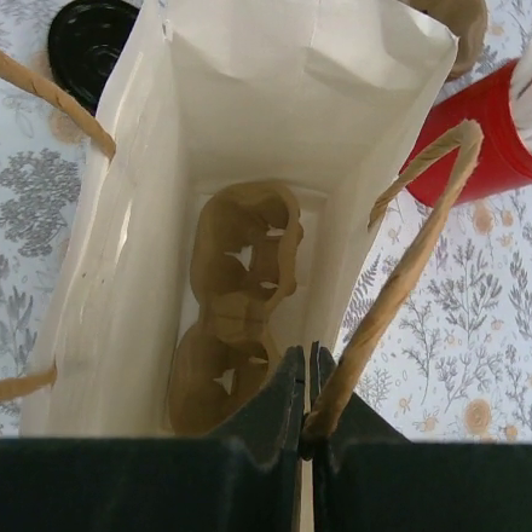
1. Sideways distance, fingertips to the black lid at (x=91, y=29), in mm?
left: 169mm
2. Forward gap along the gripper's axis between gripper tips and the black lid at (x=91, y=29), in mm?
303mm
